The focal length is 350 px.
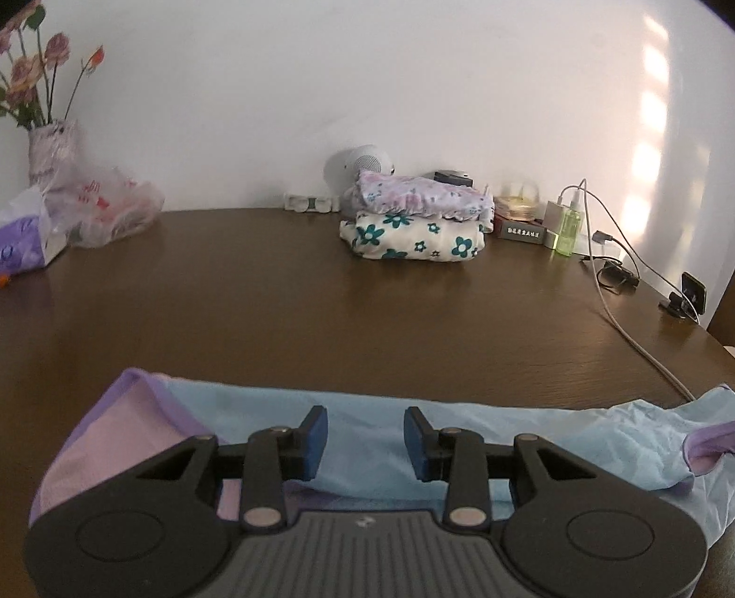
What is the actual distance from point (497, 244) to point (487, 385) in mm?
401

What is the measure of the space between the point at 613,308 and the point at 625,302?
5.9 cm

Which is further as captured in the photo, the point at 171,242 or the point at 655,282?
the point at 655,282

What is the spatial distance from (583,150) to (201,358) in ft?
2.717

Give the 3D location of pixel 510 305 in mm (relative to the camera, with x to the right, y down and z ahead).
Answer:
(152, 5, 349)

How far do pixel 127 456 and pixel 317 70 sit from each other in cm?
66.1

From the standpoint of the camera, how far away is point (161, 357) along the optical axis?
217 mm

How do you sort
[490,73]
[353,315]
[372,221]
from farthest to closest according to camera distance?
[490,73], [372,221], [353,315]

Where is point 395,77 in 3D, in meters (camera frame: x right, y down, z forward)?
(0.052, -0.425, 0.566)

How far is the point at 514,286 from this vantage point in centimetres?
40.0

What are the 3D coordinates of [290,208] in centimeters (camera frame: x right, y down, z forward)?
(-14.3, -17.2, 62.9)

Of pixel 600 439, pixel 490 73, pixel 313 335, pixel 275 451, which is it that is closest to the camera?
pixel 275 451

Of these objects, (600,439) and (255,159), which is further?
(255,159)

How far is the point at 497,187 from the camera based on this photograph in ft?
2.211

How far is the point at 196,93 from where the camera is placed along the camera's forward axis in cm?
53.8

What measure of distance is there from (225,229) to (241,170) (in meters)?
0.196

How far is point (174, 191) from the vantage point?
620 mm

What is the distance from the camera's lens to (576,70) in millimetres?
542

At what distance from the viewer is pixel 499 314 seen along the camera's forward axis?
328mm

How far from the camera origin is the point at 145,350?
21.9cm

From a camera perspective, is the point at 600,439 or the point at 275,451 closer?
the point at 275,451

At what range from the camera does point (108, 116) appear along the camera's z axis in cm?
51.3

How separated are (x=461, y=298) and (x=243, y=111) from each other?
1.781 ft
